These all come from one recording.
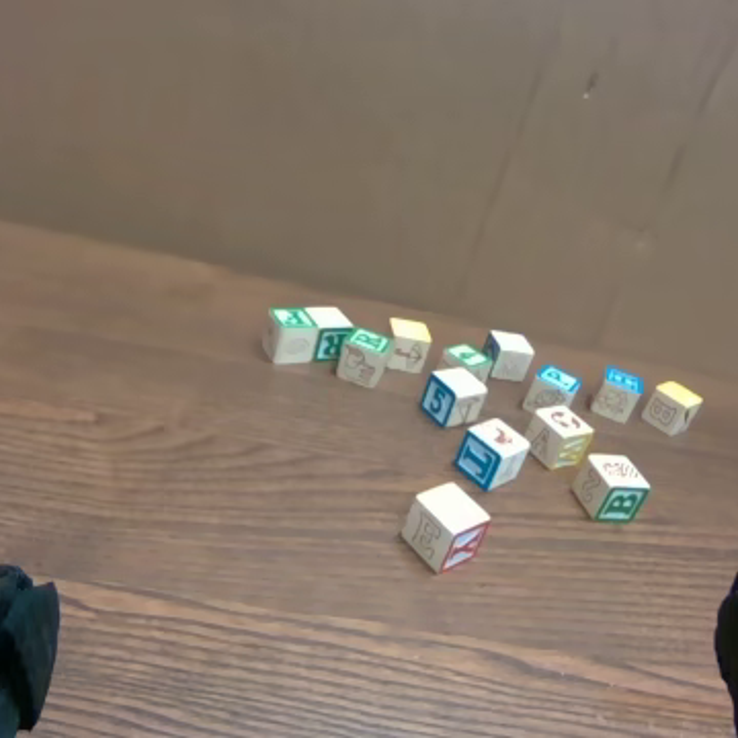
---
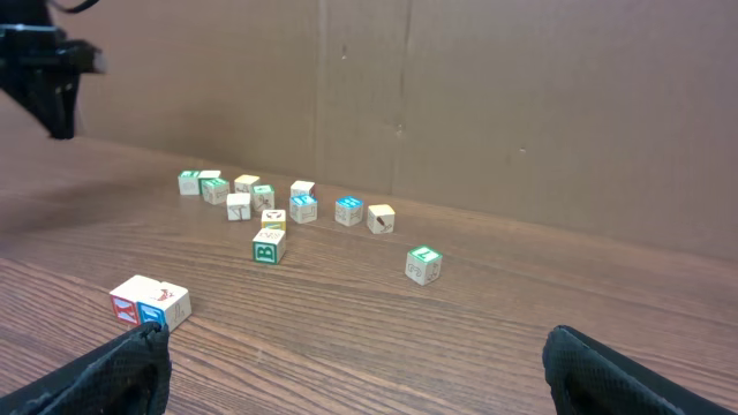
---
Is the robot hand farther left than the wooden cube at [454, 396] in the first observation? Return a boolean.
True
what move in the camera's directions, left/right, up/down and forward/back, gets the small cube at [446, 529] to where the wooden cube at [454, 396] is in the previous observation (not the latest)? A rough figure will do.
21 millimetres right; 62 millimetres up; 122 millimetres forward
